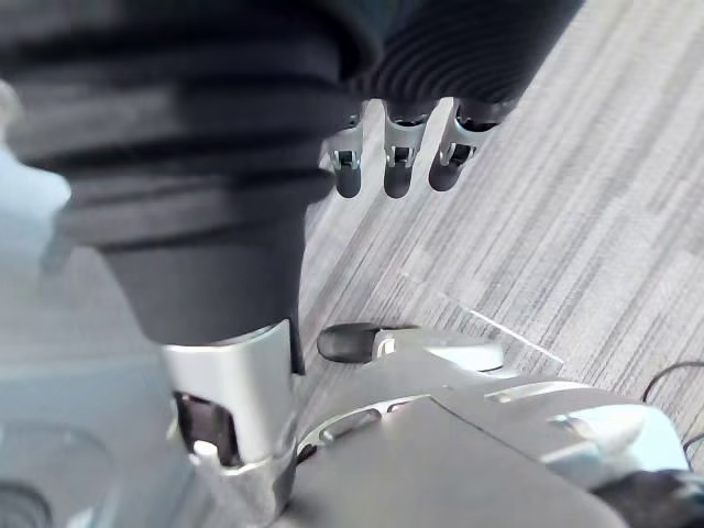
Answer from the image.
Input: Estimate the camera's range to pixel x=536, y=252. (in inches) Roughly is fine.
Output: About 22in from the camera.
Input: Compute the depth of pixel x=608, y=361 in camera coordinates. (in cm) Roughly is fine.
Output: Around 51cm.
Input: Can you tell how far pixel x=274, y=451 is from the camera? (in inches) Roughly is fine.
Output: Roughly 3in from the viewpoint.
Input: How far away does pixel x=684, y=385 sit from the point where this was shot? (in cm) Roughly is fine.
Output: It's about 48cm away.
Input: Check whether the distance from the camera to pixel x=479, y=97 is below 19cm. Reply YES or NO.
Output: YES
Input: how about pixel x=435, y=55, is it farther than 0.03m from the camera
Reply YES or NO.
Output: YES
